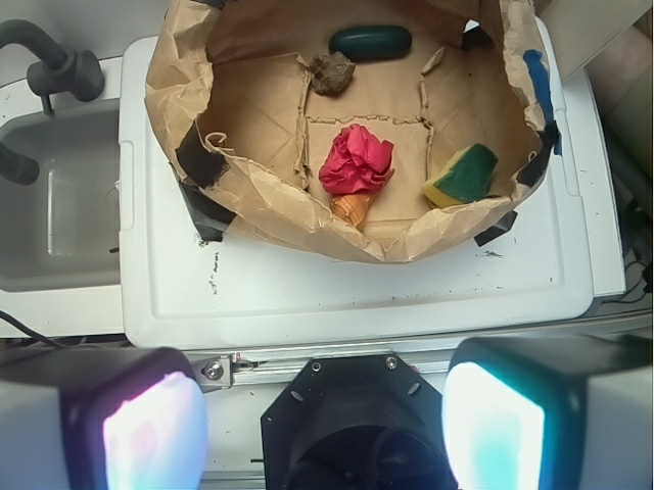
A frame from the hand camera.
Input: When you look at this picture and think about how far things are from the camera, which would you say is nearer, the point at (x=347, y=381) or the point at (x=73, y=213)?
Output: The point at (x=347, y=381)
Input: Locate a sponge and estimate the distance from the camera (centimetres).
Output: (x=462, y=177), 25.0cm
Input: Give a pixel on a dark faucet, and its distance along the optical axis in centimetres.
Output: (x=51, y=66), 28.3cm
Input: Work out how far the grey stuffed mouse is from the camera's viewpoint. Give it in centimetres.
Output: I don't see any grey stuffed mouse in this image.
